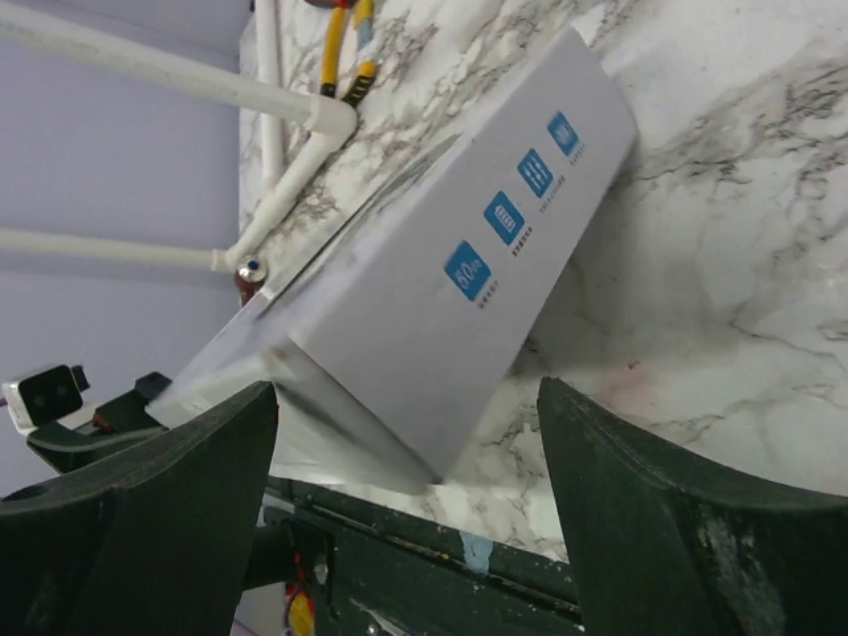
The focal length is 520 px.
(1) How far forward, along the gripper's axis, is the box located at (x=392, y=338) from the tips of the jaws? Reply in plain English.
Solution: The approach depth from the fingertips to the box located at (x=392, y=338) is about 0.7 cm.
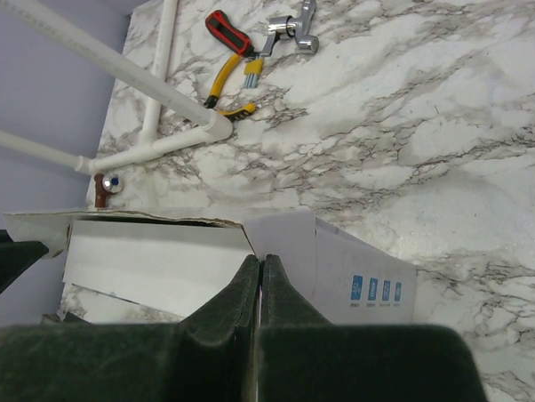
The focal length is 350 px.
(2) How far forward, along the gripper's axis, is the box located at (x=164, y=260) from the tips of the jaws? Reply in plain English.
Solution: The approach depth from the fingertips to the box located at (x=164, y=260) is about 4.8 cm.
